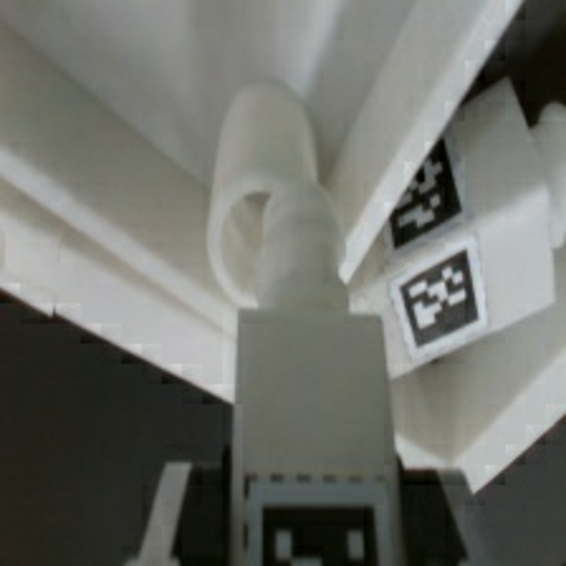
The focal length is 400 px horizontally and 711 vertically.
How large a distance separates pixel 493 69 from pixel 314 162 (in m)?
0.058

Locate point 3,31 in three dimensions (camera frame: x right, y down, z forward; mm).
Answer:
(-78, -38, 110)

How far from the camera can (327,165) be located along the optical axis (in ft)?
0.449

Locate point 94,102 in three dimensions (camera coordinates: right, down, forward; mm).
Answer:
(-59, -30, 123)

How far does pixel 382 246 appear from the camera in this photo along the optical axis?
5.07 inches

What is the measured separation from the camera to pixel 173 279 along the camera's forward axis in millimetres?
122

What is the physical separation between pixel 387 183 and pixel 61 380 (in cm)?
17.1

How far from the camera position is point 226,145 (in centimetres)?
11.7

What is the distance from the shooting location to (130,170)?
0.400 feet

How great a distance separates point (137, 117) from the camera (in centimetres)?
12.8

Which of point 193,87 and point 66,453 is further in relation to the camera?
point 66,453

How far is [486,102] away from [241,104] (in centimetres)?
7.7

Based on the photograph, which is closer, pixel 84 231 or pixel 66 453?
pixel 84 231

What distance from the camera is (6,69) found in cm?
10.7

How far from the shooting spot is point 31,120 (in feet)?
0.351

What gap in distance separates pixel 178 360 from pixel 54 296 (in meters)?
0.040

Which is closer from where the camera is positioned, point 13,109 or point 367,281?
point 13,109

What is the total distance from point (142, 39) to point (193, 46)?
0.048ft

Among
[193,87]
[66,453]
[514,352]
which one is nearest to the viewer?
[193,87]

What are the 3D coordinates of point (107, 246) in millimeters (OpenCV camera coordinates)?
(-52, -5, 115)

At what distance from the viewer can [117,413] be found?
0.208m

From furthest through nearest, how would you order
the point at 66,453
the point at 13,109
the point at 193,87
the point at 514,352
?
1. the point at 66,453
2. the point at 514,352
3. the point at 193,87
4. the point at 13,109
